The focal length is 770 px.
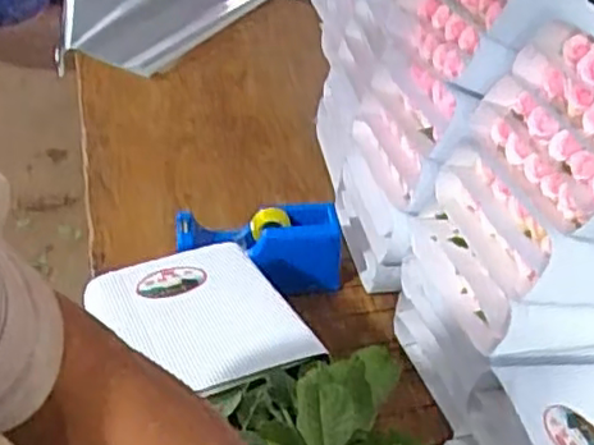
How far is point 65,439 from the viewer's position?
0.38 m

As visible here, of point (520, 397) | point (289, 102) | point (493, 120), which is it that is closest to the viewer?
point (520, 397)

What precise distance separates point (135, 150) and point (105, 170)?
5.7 centimetres

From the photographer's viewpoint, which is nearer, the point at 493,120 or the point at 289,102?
the point at 493,120

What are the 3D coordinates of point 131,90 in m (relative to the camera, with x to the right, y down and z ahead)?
(-0.270, -0.216, 1.275)

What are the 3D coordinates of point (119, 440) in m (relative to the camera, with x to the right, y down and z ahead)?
(-0.083, 0.102, 0.366)

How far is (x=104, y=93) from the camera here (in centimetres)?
125.7

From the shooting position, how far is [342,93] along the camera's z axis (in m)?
1.08

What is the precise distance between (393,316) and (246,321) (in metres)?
0.25

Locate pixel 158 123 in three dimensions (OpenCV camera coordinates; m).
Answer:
(-0.220, -0.157, 1.237)

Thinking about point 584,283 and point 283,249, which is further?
point 283,249

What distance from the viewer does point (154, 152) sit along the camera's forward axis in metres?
1.23

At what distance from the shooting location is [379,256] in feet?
2.95

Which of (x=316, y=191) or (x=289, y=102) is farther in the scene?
(x=289, y=102)

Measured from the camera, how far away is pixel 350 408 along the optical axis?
564 mm

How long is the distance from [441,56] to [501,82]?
0.11 metres

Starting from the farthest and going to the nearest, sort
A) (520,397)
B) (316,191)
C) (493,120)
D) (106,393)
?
(316,191) → (493,120) → (520,397) → (106,393)

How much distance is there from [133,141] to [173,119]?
7.5cm

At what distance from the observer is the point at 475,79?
759 millimetres

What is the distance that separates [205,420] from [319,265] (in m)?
0.55

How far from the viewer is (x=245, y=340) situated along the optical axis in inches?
27.48

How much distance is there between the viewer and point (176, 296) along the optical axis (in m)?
0.74

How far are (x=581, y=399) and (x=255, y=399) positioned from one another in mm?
289
